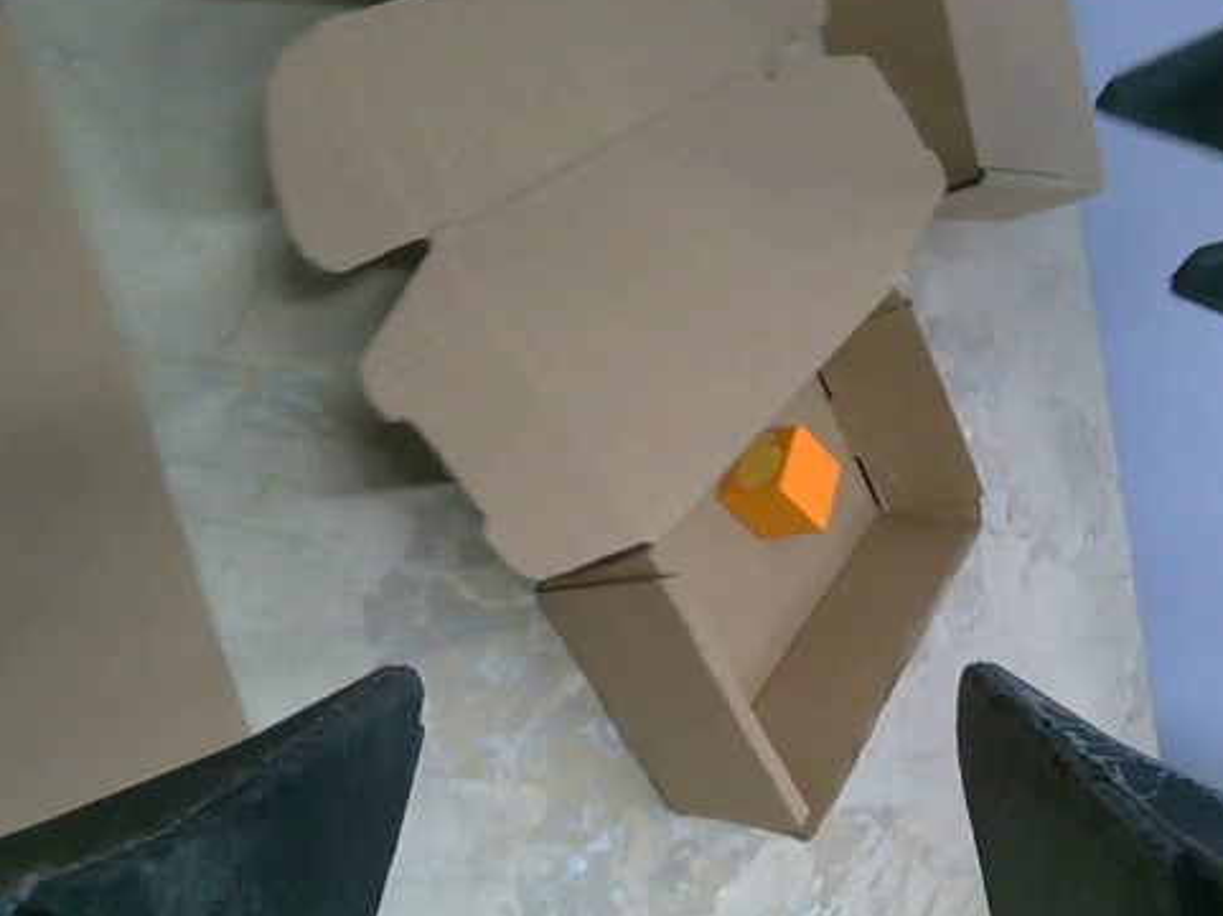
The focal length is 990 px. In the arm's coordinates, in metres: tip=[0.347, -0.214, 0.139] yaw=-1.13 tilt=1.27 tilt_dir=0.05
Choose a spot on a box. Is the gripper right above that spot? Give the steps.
Box: pixel (669, 215)
Where the gripper would land: (279, 717)
Error right in the image: about 0.078 m
Error up in the image: about 0.146 m
Image right, in the arm's axes = (cos(yaw), sin(yaw)) = (cos(-1.13), sin(-1.13)) = (0.427, -0.904)
Image up, in the arm's axes = (-sin(yaw), cos(yaw)) = (0.904, 0.427)
Move = error right * image right + error up * image up = 0.078 * (0.427, -0.904) + 0.146 * (0.904, 0.427) = (0.165, -0.008) m
New position = tip + move = (0.347, -0.214) + (0.165, -0.008) = (0.512, -0.222) m
Length of the move = sqrt(0.165^2 + (-0.008)^2) = 0.165 m
Lined up (within 0.02 m)? 0.165 >= 0.02, so no
